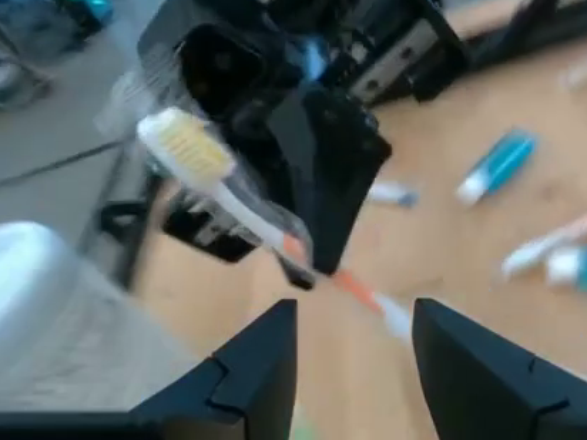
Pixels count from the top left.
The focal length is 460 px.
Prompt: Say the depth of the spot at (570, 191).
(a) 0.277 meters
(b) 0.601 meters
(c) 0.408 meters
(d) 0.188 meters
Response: (c) 0.408 meters

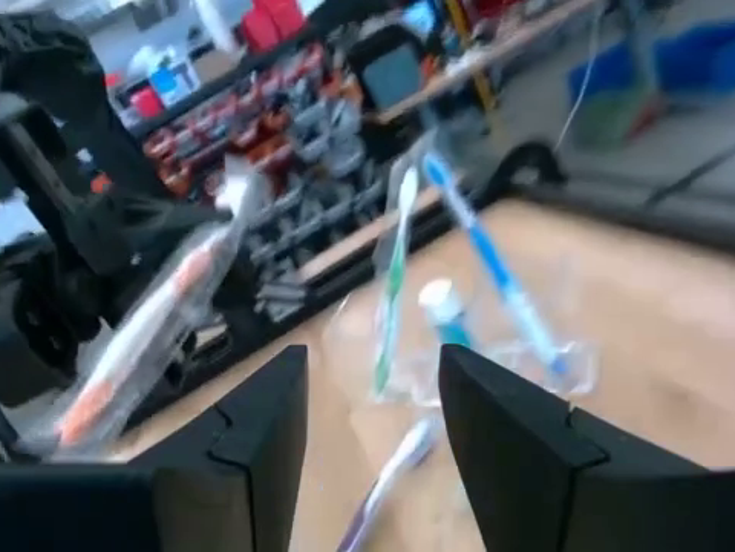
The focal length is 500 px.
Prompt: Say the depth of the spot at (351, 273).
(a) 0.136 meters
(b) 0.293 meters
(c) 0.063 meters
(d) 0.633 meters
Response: (d) 0.633 meters

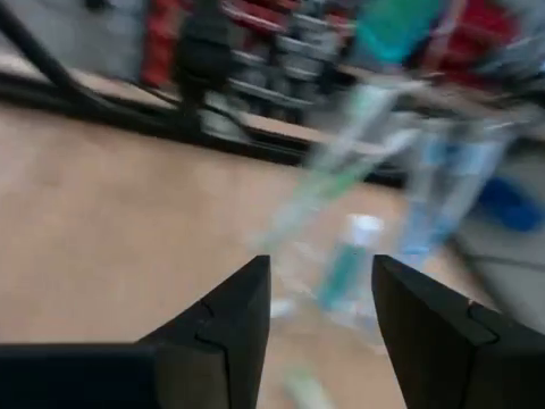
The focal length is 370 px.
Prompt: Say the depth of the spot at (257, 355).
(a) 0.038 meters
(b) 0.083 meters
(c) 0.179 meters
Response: (b) 0.083 meters

